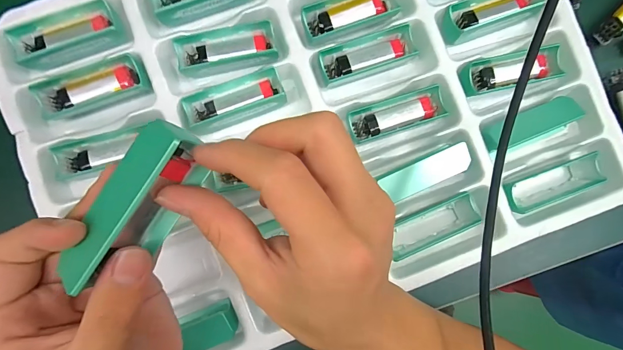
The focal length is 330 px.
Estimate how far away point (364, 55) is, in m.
0.275
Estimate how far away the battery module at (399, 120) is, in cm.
27.8
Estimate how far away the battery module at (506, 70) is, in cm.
28.5
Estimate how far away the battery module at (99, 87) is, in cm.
26.5
